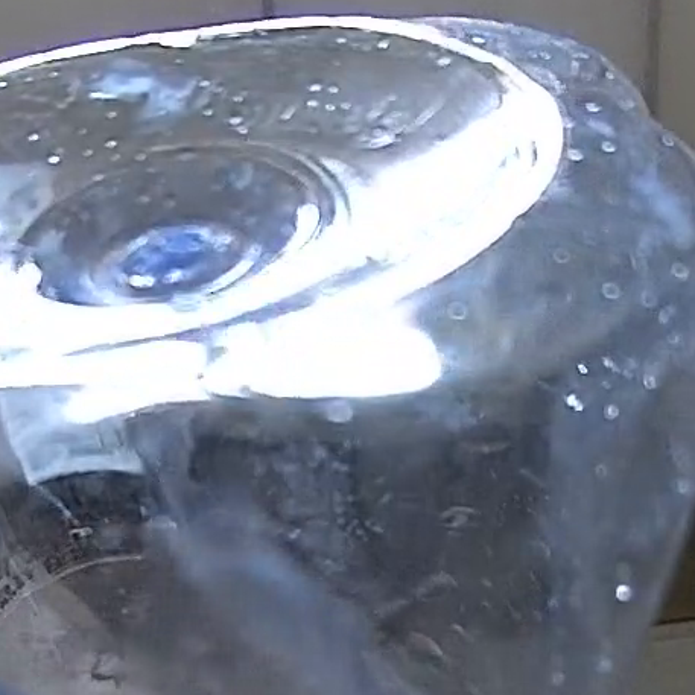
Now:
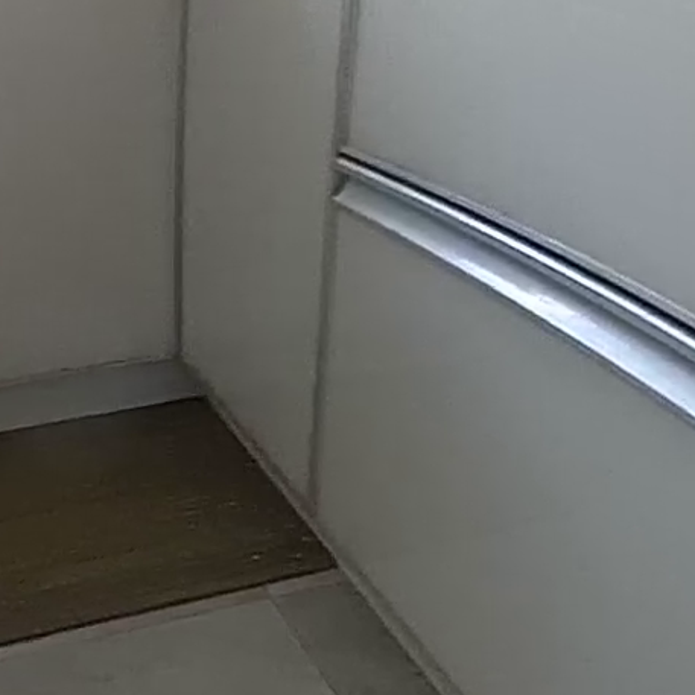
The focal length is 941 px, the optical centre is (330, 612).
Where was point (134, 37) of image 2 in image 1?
[604, 51]
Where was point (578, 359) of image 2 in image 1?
out of view
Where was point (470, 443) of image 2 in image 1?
out of view
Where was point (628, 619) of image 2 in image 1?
out of view
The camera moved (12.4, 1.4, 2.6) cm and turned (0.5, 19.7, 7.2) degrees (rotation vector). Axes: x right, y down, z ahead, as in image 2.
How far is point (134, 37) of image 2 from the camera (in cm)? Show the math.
Match in image 1: (604, 51)
Lens distortion: too large to triangulate
Depth by eye ≈ 83.2 cm
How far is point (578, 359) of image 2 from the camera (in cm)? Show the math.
Match in image 1: out of view, so can't triangulate
Depth by eye ≈ 45.9 cm
